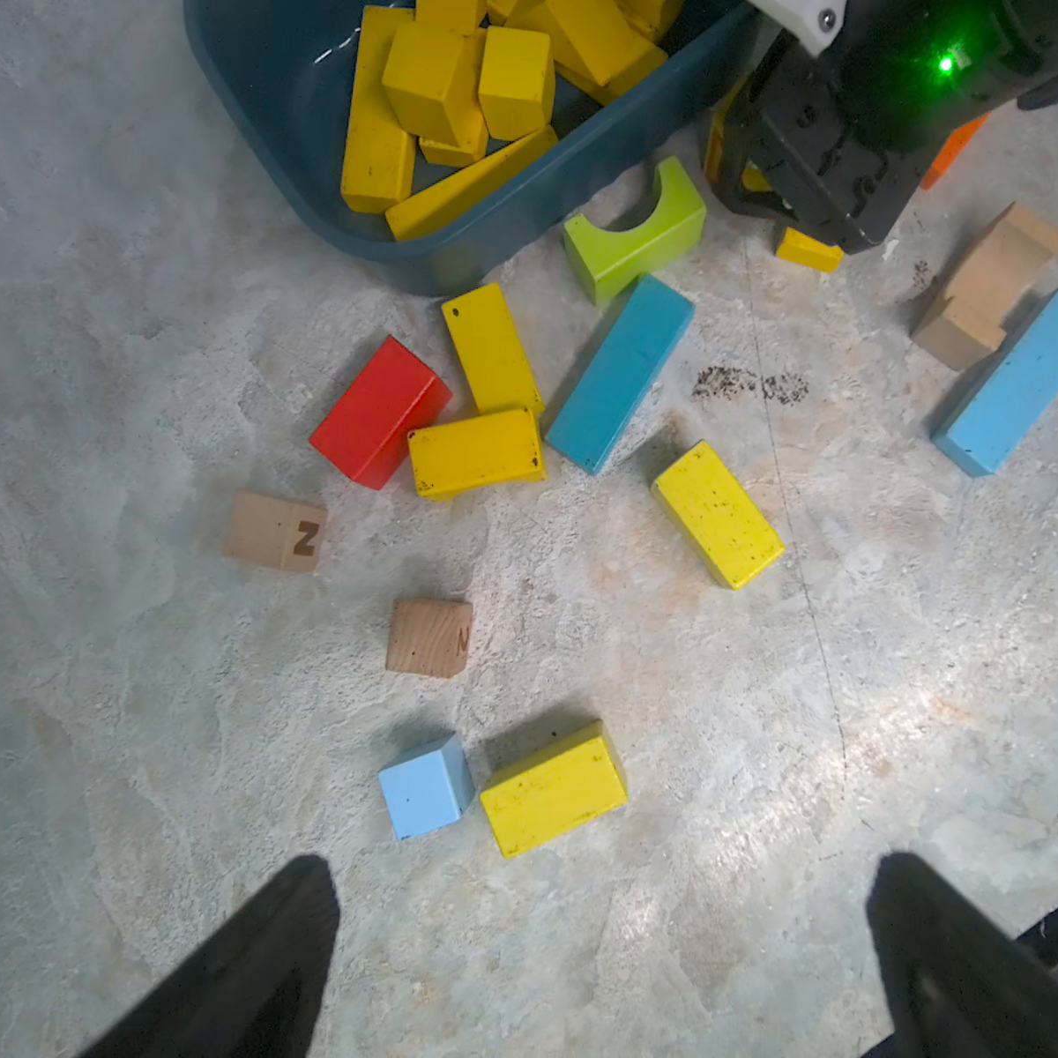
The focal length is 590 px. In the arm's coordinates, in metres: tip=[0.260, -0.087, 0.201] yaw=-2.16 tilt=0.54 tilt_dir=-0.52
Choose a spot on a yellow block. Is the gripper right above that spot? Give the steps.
Yellow block: pixel (562, 787)
Where the gripper would land: (619, 675)
Offset right in the picture ≈ -0.025 m
Offset up in the picture ≈ -0.040 m
Picture right, in the arm's axes = (cos(yaw), sin(yaw)) = (cos(-2.16), sin(-2.16)) = (-0.556, -0.831)
Picture up, in the arm's axes = (-sin(yaw), cos(yaw)) = (0.831, -0.556)
Move = offset right · picture right + offset up · picture up = -0.025 · (-0.556, -0.831) + (-0.040) · (0.831, -0.556) = (-0.019, 0.043) m
New position = tip + move = (0.260, -0.087) + (-0.019, 0.043) = (0.241, -0.044) m
Length of the move = √((-0.019)² + 0.043²) = 0.047 m
Lined up (within 0.02 m)? 0.047 ≥ 0.02, so no
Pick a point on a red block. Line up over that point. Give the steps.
Red block: pixel (397, 394)
Where the gripper would land: (619, 675)
Offset right in the picture ≈ -0.099 m
Offset up in the picture ≈ 0.121 m
Picture right, in the arm's axes = (cos(yaw), sin(yaw)) = (cos(-2.16), sin(-2.16)) = (-0.556, -0.831)
Picture up, in the arm's axes = (-sin(yaw), cos(yaw)) = (0.831, -0.556)
Move = offset right · picture right + offset up · picture up = -0.099 · (-0.556, -0.831) + 0.121 · (0.831, -0.556) = (0.156, 0.015) m
New position = tip + move = (0.260, -0.087) + (0.156, 0.015) = (0.416, -0.072) m
Length of the move = √(0.156² + 0.015²) = 0.157 m
Lined up to begin with (within 0.02 m)? 0.157 ≥ 0.02, so no
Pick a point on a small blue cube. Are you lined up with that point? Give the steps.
Small blue cube: pixel (427, 784)
Where the gripper would land: (619, 675)
Offset right in the picture ≈ -0.083 m
Offset up in the picture ≈ -0.038 m
Picture right, in the arm's axes = (cos(yaw), sin(yaw)) = (cos(-2.16), sin(-2.16)) = (-0.556, -0.831)
Picture up, in the arm's axes = (-sin(yaw), cos(yaw)) = (0.831, -0.556)
Move = offset right · picture right + offset up · picture up = -0.083 · (-0.556, -0.831) + (-0.038) · (0.831, -0.556) = (0.015, 0.090) m
New position = tip + move = (0.260, -0.087) + (0.015, 0.090) = (0.275, 0.003) m
Length of the move = √(0.015² + 0.090²) = 0.091 m
Lined up (within 0.02 m)? 0.091 ≥ 0.02, so no
